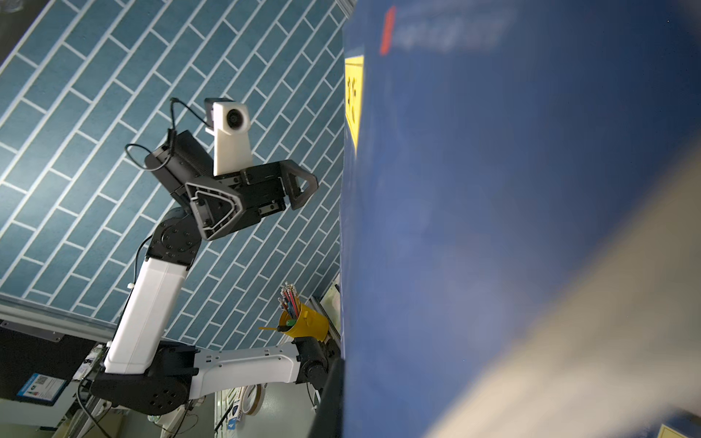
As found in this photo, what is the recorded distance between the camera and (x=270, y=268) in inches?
30.91

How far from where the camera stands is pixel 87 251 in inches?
22.51

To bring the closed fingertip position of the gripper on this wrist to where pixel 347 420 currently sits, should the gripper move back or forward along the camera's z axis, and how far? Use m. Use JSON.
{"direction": "back", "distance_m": 0.021}

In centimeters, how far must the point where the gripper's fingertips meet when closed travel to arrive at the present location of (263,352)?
47.8

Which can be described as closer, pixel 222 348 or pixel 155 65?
pixel 155 65

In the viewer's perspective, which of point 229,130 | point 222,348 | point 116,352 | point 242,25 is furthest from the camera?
point 222,348

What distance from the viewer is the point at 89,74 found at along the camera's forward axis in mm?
500

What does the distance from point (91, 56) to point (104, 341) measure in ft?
1.977

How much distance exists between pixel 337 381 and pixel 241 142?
0.974 ft

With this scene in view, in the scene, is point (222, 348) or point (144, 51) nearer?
point (144, 51)

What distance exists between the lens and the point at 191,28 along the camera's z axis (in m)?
0.554

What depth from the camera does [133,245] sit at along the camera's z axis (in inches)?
23.96

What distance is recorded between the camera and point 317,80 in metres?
0.707

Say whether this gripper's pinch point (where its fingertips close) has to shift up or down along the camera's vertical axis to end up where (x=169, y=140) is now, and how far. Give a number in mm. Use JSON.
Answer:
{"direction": "up", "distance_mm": 154}

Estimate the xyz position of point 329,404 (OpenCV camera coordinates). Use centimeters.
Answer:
(-0.8, 4.6, 7.0)

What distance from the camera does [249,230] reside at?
724 mm

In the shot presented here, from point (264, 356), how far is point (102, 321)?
478mm

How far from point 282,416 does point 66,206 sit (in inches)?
27.65

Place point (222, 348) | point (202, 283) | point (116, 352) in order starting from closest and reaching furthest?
1. point (116, 352)
2. point (202, 283)
3. point (222, 348)

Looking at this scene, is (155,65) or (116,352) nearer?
(116,352)

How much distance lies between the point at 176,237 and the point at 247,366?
0.264 metres

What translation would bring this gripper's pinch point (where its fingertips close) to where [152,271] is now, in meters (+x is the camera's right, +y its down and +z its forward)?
(-0.270, 0.002, 0.235)

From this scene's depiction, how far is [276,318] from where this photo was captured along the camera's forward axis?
2.773 feet

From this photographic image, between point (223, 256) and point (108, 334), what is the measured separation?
0.310m

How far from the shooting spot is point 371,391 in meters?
0.076

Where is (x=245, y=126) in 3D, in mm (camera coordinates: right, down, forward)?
(-129, -112, 289)

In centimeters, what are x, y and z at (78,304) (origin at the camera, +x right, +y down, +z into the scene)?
(-66.6, 16.6, 59.1)
